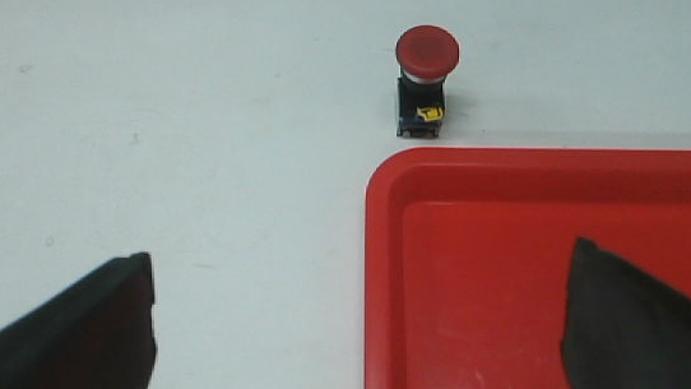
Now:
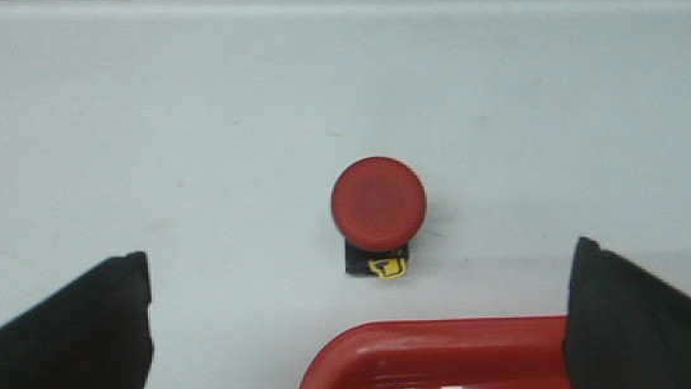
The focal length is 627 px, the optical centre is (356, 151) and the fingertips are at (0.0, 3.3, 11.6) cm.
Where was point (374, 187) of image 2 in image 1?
[425, 40]
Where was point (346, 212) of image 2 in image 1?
[405, 54]
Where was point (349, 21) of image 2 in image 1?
out of view
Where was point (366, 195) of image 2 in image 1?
[419, 44]
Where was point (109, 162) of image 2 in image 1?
[225, 61]
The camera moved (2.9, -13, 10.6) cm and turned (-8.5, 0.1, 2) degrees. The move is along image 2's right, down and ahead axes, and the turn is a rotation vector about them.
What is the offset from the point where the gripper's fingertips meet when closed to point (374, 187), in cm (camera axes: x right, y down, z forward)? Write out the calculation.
Same point in image 1: (425, 40)
Lens distortion: small
Corrected for the turn = (425, 40) rotated by (8.5, -0.1, -2) degrees = (421, -62)
Disparity in y = -62 − 187 = -249 px
Pixels from centre = -62 − 151 = -213 px
Depth = (focal length × move down − pixels from centre × move ahead) ÷ disparity = (627 × (-13) − (-213) × 10.6) ÷ (-249) = (-8151 − (-2257.8)) ÷ (-249) = -5893.2 ÷ (-249) = 23.7 cm
Right of the camera = (x − centre x) × depth ÷ focal length = (374 − 356) × 23.7 ÷ 627 = 0.7 cm
Down from the camera = (y − centre y) × depth ÷ focal length = (187 − 151) × 23.7 ÷ 627 = 1.4 cm
Offset = (right, down, depth) − fingertips = (0.7, 1.4, 23.7) − (0.0, 3.3, 11.6) = (0.7, -1.9, 12.1) cm
Is that point where the fingertips would close? no
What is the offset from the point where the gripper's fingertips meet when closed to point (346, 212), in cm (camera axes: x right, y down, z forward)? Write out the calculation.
Same point in image 1: (405, 54)
Lens distortion: small
Corrected for the turn = (405, 54) rotated by (8.5, -0.1, -2) degrees = (400, -46)
Disparity in y = -46 − 212 = -258 px
Pixels from centre = -46 − 151 = -197 px
Depth = (focal length × move down − pixels from centre × move ahead) ÷ disparity = (627 × (-13) − (-197) × 10.6) ÷ (-258) = (-8151 − (-2088.2)) ÷ (-258) = -6062.8 ÷ (-258) = 23.5 cm
Right of the camera = (x − centre x) × depth ÷ focal length = (346 − 356) × 23.5 ÷ 627 = -0.4 cm
Down from the camera = (y − centre y) × depth ÷ focal length = (212 − 151) × 23.5 ÷ 627 = 2.3 cm
Offset = (right, down, depth) − fingertips = (-0.4, 2.3, 23.5) − (0.0, 3.3, 11.6) = (-0.4, -1.0, 11.9) cm
Is that point where the fingertips would close? no
